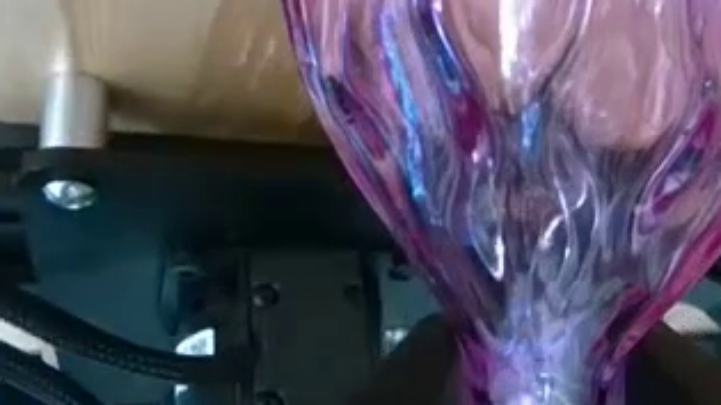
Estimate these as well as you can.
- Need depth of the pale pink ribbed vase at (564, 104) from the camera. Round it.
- About 8 cm.
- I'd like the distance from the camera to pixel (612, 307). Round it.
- About 8 cm.
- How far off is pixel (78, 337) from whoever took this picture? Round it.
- About 18 cm.
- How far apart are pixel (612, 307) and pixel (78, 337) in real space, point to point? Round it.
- About 14 cm.
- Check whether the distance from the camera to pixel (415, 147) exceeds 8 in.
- No.
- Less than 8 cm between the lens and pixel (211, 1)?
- No.
